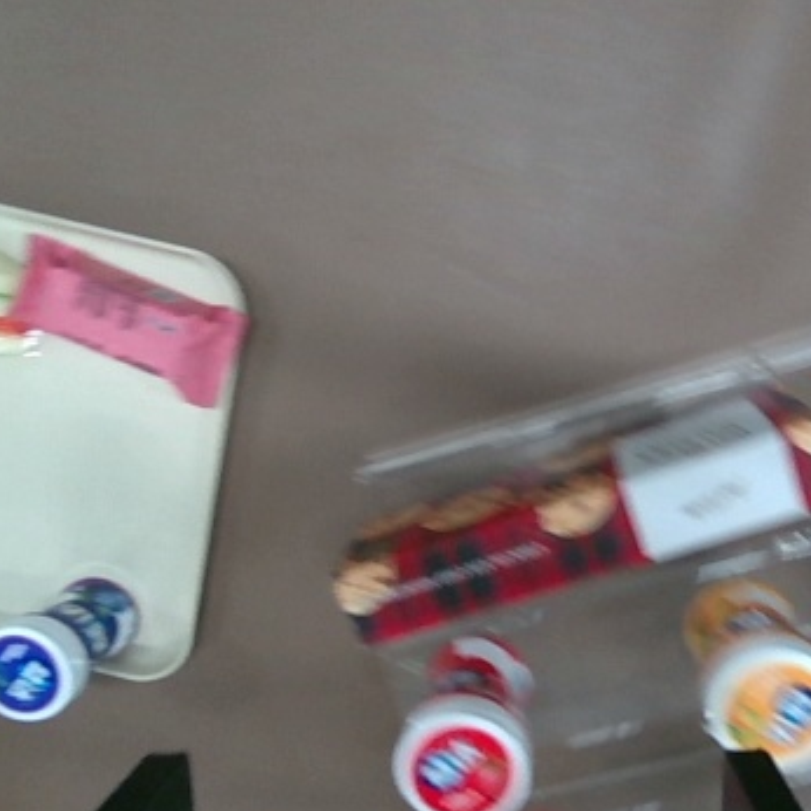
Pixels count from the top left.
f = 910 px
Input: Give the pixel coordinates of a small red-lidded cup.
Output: column 462, row 760
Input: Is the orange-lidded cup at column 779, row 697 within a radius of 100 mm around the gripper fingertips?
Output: no
